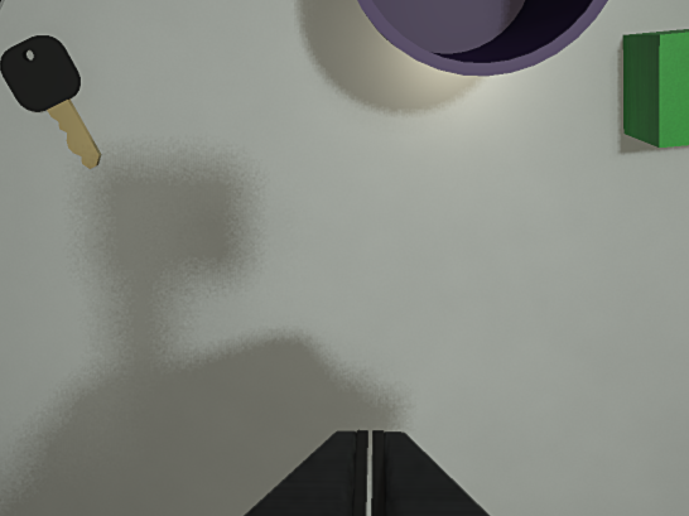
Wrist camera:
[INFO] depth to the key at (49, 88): 268 millimetres
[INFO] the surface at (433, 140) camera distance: 270 millimetres
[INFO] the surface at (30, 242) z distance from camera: 290 millimetres
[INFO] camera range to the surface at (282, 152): 274 millimetres
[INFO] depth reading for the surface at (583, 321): 288 millimetres
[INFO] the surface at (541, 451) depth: 306 millimetres
